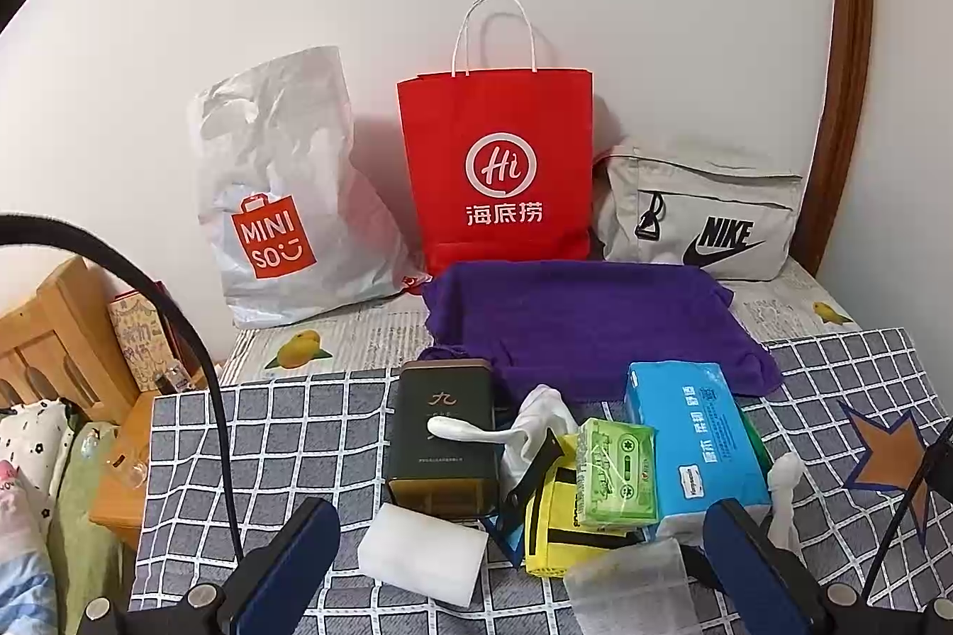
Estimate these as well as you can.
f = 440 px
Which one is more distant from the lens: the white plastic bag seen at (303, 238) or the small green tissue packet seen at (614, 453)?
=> the white plastic bag
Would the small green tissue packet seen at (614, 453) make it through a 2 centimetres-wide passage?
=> nope
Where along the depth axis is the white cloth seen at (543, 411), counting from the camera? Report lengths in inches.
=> roughly 13.5 inches
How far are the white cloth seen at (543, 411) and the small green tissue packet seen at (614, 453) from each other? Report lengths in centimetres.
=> roughly 7.4 centimetres
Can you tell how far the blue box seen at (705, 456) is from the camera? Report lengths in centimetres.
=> roughly 29.8 centimetres
